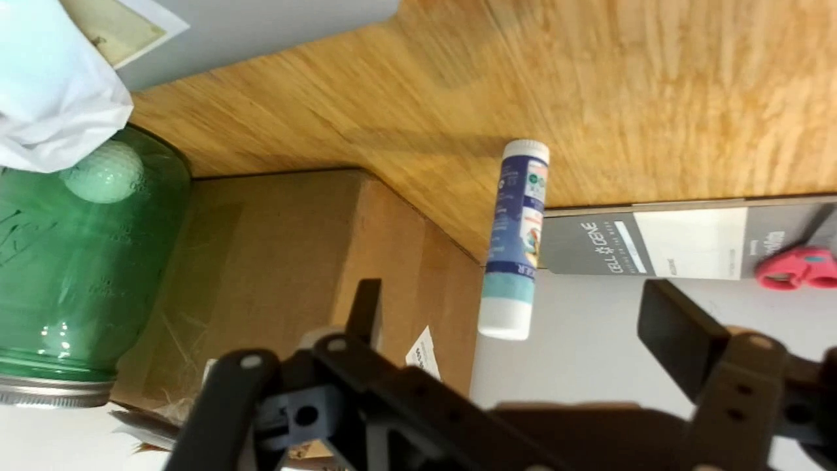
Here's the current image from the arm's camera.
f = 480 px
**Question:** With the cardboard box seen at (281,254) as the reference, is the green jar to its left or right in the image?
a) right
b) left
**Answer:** b

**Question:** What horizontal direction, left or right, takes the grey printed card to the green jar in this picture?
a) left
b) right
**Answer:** a

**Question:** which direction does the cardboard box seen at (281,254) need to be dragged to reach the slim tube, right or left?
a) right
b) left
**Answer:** a

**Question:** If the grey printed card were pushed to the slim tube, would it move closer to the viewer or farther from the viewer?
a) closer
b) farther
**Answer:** a

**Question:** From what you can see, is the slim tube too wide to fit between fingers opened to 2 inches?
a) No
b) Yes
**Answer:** a

